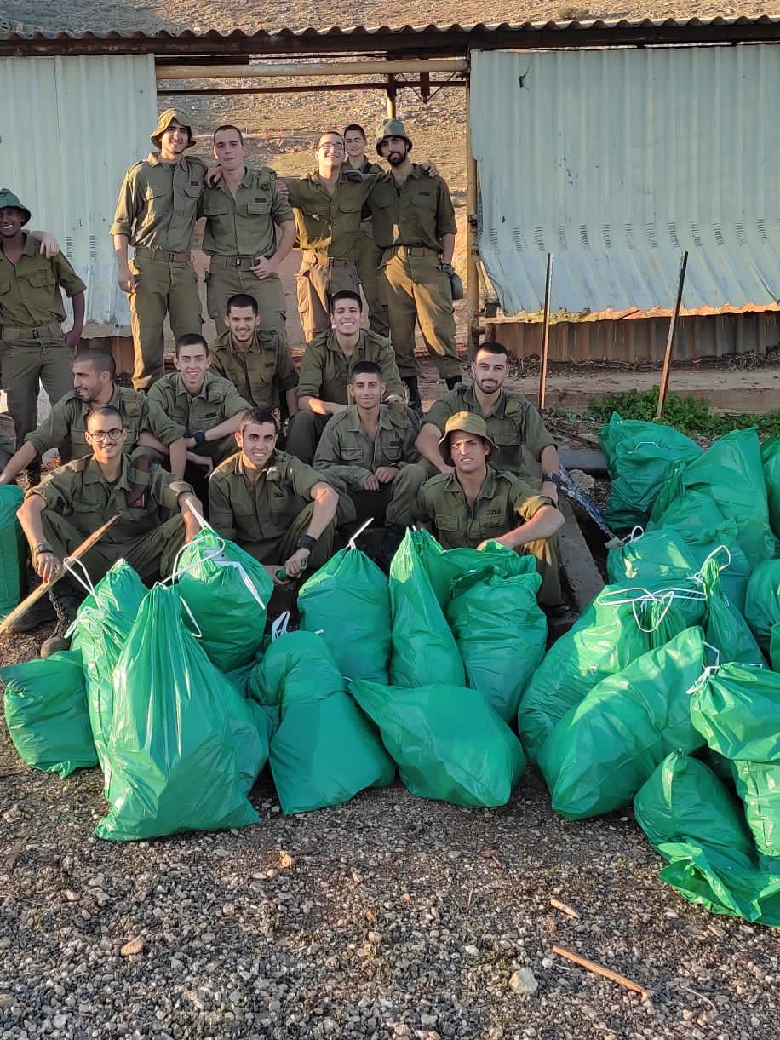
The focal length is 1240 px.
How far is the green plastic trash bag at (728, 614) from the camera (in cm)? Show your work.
Edges: (715, 548), (754, 665)
Actual size: about 40.4 cm
Size in the image = sqrt((754 - 715)^2 + (665 - 548)^2) = 123 px
Distance = focal length * actual size / size in the image = 1240 * 40.4 / 123 = 407.3 cm
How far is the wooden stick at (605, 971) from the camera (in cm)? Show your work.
Edges: (552, 948), (649, 994)
Actual size: about 24.6 cm
Size in the image = sqrt((649 - 552)^2 + (994 - 948)^2) = 107 px
Distance = focal length * actual size / size in the image = 1240 * 24.6 / 107 = 285.1 cm
